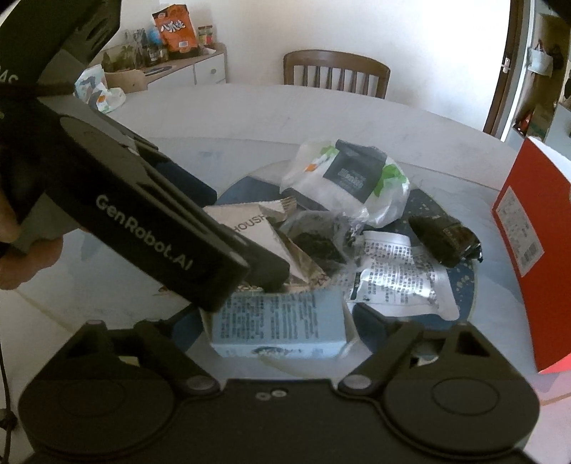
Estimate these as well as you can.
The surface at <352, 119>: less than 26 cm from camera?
No.
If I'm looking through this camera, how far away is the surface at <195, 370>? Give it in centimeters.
Around 6.0 cm.
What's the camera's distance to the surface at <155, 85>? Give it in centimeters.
Around 59.0 cm.
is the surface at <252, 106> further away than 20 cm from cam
Yes.
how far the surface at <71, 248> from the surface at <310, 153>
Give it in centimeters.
Around 24.5 cm.
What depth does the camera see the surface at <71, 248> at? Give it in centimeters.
Around 19.7 cm.
